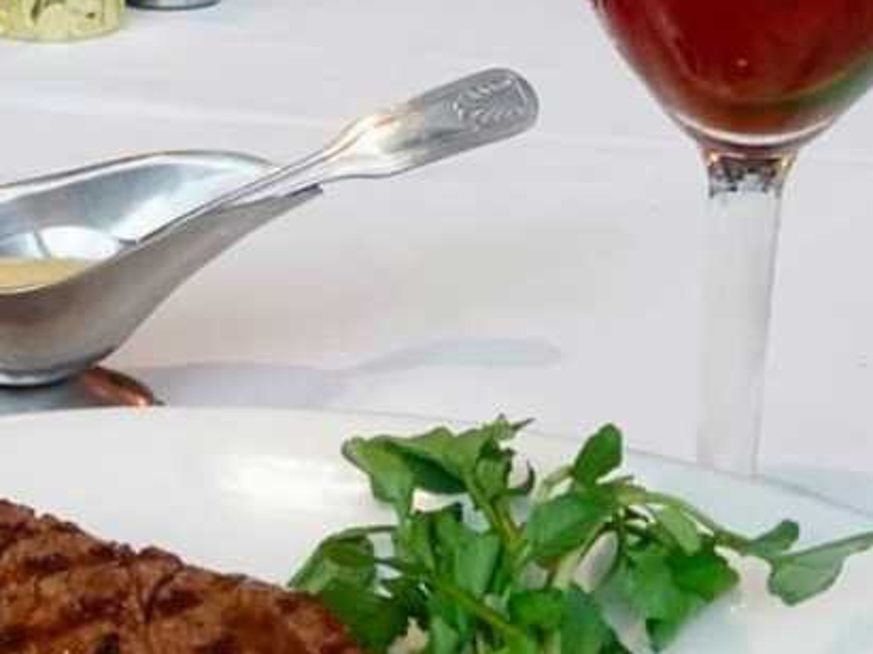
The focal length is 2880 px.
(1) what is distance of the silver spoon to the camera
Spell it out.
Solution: eight hundred thirty-two millimetres
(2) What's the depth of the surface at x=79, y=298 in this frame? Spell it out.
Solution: seven hundred seventy-two millimetres
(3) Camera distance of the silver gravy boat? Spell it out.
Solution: eight hundred forty-nine millimetres
